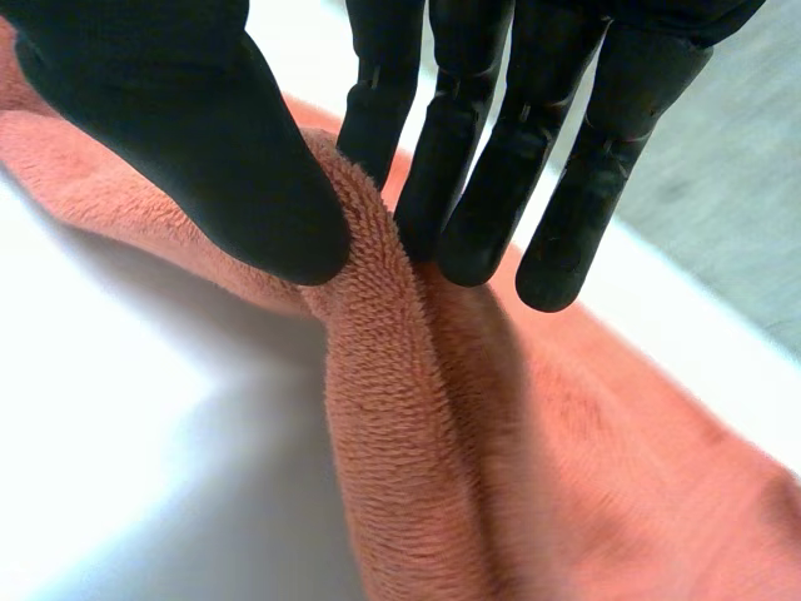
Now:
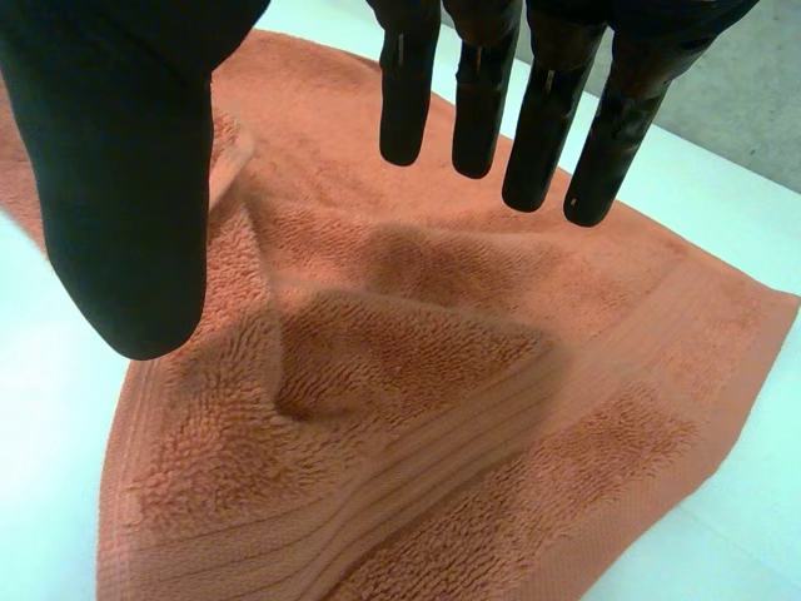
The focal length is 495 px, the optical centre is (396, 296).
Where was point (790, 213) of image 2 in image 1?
[792, 407]
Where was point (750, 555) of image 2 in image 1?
out of view
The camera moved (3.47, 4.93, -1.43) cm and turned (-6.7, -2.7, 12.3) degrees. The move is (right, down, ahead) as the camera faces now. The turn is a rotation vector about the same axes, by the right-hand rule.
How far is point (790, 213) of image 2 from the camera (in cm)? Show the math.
Same point in image 1: (792, 407)
Lens distortion: small
Corrected for the turn = (792, 407) rotated by (6.7, 2.7, -12.3) degrees = (837, 260)
Shift in x = 837 − 790 = 47 px
Pixels from centre = 837 − 396 = 441 px
Depth = (focal length × move right − pixels from centre × move ahead) / shift = (495 × 3.47 − 441 × (-1.43)) / 47 = (1717.65 − (-630.63)) / 47 = 2348.28 / 47 = 50.0 cm
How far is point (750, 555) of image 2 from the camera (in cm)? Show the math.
Same point in image 1: out of view, so can't triangulate
Estimated depth ≈ 17.9 cm
